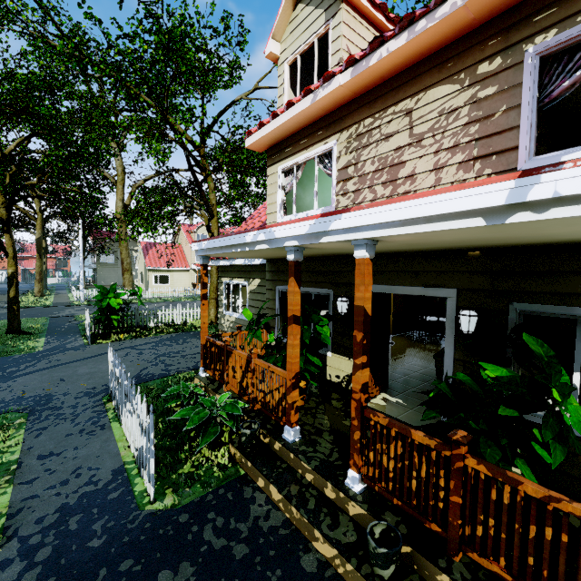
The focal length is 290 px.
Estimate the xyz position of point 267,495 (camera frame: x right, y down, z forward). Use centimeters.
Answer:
(-30, 262, 371)

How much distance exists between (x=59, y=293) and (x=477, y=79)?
44.1 metres

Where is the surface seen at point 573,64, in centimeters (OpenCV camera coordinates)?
(315, -251, 323)

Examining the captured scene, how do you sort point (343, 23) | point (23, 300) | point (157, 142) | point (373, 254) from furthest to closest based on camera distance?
point (23, 300)
point (157, 142)
point (343, 23)
point (373, 254)

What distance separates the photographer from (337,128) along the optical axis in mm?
5777

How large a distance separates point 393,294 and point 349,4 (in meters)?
8.78

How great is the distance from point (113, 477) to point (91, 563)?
4.32 ft

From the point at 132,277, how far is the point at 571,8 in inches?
1406

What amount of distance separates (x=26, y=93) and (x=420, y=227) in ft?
48.4

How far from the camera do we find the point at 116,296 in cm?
1184

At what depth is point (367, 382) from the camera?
3.24 metres

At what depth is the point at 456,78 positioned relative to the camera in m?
4.05

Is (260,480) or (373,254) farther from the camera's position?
(260,480)

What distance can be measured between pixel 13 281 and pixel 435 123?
56.1 ft

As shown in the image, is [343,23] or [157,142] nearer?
[343,23]

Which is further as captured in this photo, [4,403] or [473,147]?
[4,403]

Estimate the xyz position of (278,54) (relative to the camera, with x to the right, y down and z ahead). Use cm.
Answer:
(-30, -581, 714)

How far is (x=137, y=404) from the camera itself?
4207mm

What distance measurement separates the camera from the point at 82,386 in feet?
23.9

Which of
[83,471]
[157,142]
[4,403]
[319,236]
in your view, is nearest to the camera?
[319,236]

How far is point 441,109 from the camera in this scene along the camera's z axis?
421cm

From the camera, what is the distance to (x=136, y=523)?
11.0 ft

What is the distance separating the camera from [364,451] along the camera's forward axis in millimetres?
3234
